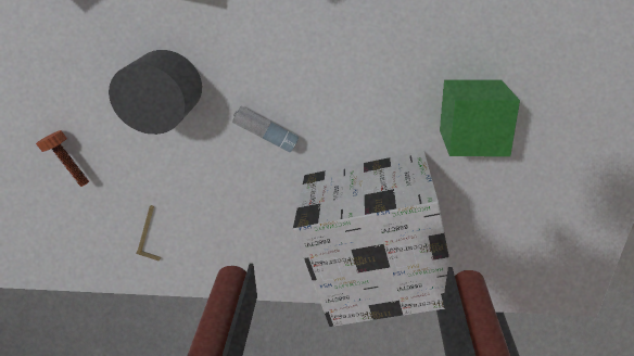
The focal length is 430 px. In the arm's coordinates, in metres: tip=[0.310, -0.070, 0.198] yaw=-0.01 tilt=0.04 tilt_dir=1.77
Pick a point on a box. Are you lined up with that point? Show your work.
Box: at (373, 239)
Where the gripper would land: (355, 69)
Offset right in the image ≈ 0.014 m
Offset up in the image ≈ -0.098 m
Image right, in the arm's axes = (cos(yaw), sin(yaw)) = (cos(-0.01), sin(-0.01)) = (1.000, -0.010)
Image up, in the arm's axes = (-sin(yaw), cos(yaw)) = (0.010, 1.000)
Move = offset right · image right + offset up · image up = 0.014 · (1.000, -0.010) + (-0.098) · (0.010, 1.000) = (0.013, -0.098) m
New position = tip + move = (0.310, -0.070) + (0.013, -0.098) = (0.323, -0.168) m
Length of the move = √(0.013² + (-0.098)²) = 0.099 m
Lined up (within 0.02 m)? 0.099 ≥ 0.02, so no
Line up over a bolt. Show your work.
Bolt: at (62, 155)
Where the gripper would land: (355, 69)
Offset right in the image ≈ -0.230 m
Offset up in the image ≈ -0.070 m
Image right, in the arm's axes = (cos(yaw), sin(yaw)) = (cos(-0.01), sin(-0.01)) = (1.000, -0.010)
Image up, in the arm's axes = (-sin(yaw), cos(yaw)) = (0.010, 1.000)
Move = offset right · image right + offset up · image up = -0.230 · (1.000, -0.010) + (-0.070) · (0.010, 1.000) = (-0.231, -0.068) m
New position = tip + move = (0.310, -0.070) + (-0.231, -0.068) = (0.079, -0.138) m
Length of the move = √((-0.231)² + (-0.068)²) = 0.241 m
Already lined up (within 0.02 m)? 0.241 ≥ 0.02, so no
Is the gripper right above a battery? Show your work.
Battery: at (265, 129)
Where the gripper would land: (355, 69)
Offset right in the image ≈ -0.068 m
Offset up in the image ≈ -0.044 m
Image right, in the arm's axes = (cos(yaw), sin(yaw)) = (cos(-0.01), sin(-0.01)) = (1.000, -0.010)
Image up, in the arm's axes = (-sin(yaw), cos(yaw)) = (0.010, 1.000)
Move = offset right · image right + offset up · image up = -0.068 · (1.000, -0.010) + (-0.044) · (0.010, 1.000) = (-0.068, -0.043) m
New position = tip + move = (0.310, -0.070) + (-0.068, -0.043) = (0.242, -0.113) m
Length of the move = √((-0.068)² + (-0.043)²) = 0.080 m
Lined up (within 0.02 m)? 0.080 ≥ 0.02, so no
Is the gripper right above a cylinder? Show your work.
Cylinder: at (155, 91)
Where the gripper would land: (355, 69)
Offset right in the image ≈ -0.134 m
Offset up in the image ≈ -0.006 m
Image right, in the arm's axes = (cos(yaw), sin(yaw)) = (cos(-0.01), sin(-0.01)) = (1.000, -0.010)
Image up, in the arm's axes = (-sin(yaw), cos(yaw)) = (0.010, 1.000)
Move = offset right · image right + offset up · image up = -0.134 · (1.000, -0.010) + (-0.006) · (0.010, 1.000) = (-0.134, -0.005) m
New position = tip + move = (0.310, -0.070) + (-0.134, -0.005) = (0.176, -0.075) m
Length of the move = √((-0.134)² + (-0.005)²) = 0.134 m
Lined up (within 0.02 m)? 0.134 ≥ 0.02, so no
